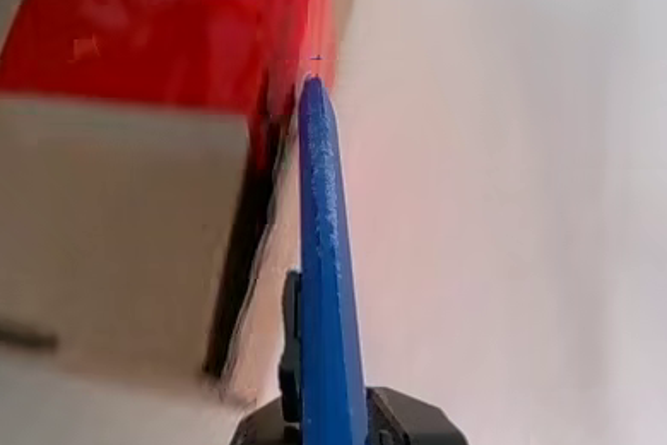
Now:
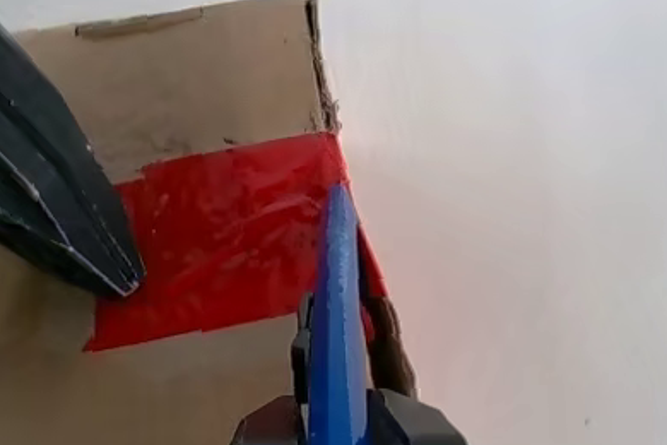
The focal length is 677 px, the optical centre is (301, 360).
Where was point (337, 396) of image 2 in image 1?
on the gripper
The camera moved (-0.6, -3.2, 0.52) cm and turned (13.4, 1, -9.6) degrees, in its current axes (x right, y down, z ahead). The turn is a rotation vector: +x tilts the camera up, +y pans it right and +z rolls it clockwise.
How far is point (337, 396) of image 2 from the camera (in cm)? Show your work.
Match in image 1: it moves with the camera, so can't triangulate
Estimated depth ≈ 7.5 cm
